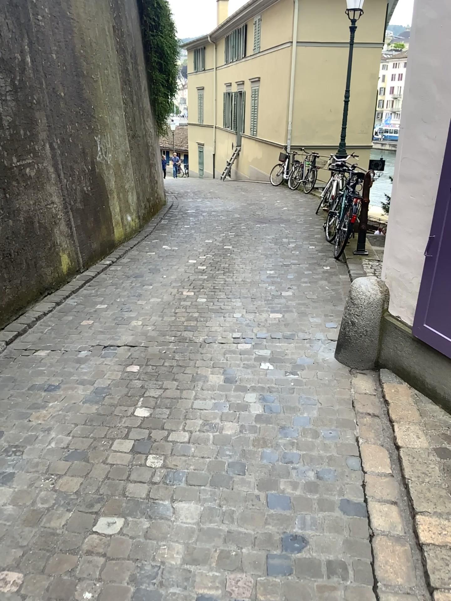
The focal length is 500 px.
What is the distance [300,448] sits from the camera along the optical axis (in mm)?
2400

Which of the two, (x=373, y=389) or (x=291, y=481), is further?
(x=373, y=389)

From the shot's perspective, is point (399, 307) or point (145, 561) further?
point (399, 307)

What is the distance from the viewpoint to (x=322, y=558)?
5.88ft

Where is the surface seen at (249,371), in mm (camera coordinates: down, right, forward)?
(488, 155, 3168)

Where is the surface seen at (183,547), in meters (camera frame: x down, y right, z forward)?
(0.93, -0.15, 1.84)

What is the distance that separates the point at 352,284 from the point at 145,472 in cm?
175

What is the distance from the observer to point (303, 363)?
3246 mm

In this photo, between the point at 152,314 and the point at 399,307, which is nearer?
the point at 399,307

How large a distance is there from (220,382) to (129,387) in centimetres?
55

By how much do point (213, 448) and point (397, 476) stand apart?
836mm

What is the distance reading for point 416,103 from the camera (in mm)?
2660

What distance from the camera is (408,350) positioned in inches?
114

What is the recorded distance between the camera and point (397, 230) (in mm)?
2846

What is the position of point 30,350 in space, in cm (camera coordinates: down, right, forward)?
(40, -137, 354)

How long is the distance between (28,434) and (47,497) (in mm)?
522

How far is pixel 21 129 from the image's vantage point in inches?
163

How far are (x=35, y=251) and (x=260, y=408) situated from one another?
8.52 feet

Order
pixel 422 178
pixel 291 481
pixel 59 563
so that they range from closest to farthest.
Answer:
pixel 59 563 → pixel 291 481 → pixel 422 178

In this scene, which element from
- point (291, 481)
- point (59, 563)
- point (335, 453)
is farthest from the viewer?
point (335, 453)

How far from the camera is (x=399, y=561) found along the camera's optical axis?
1.78 metres

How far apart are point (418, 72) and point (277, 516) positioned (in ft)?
7.48

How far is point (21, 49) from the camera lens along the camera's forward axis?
4211 millimetres
